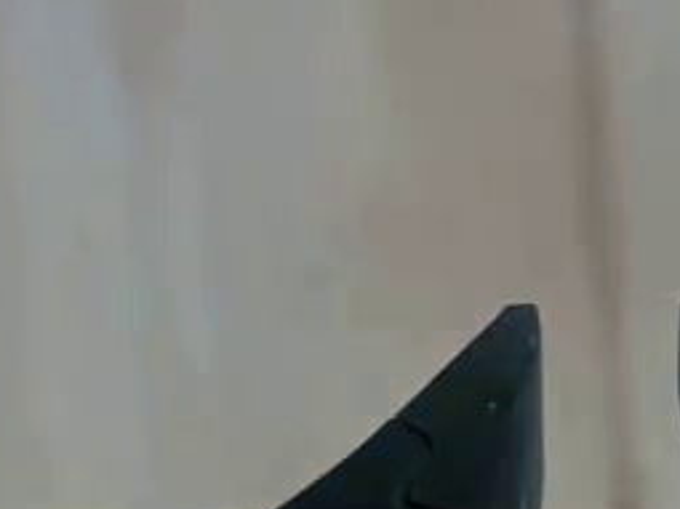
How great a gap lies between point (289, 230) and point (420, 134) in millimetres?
38

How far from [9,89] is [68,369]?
6.8 centimetres

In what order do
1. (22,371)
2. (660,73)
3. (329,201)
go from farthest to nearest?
(22,371)
(329,201)
(660,73)

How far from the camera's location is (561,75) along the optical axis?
19.0 cm

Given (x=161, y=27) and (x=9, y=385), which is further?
(x=9, y=385)

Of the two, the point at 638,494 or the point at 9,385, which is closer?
the point at 638,494

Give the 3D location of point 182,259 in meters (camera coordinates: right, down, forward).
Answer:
(-0.036, 0.001, 0.217)

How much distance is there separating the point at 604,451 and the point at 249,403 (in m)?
0.086

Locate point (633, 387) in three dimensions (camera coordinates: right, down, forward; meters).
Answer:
(0.069, 0.032, 0.198)

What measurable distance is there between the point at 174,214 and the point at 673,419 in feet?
0.419

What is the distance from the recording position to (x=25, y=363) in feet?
0.756

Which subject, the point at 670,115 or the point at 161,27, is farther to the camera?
the point at 161,27

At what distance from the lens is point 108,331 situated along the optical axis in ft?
0.737

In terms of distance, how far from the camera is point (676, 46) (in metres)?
0.183

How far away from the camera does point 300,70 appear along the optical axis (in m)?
0.204

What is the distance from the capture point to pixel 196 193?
0.214 m

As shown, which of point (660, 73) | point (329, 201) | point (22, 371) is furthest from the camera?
point (22, 371)

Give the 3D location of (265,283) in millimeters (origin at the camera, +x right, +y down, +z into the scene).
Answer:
(-16, 7, 214)

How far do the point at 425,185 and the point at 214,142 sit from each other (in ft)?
0.165

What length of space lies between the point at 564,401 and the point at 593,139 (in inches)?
2.46

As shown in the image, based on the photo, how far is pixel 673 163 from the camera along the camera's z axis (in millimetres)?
188

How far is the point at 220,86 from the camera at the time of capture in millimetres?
209

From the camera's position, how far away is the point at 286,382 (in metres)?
0.217
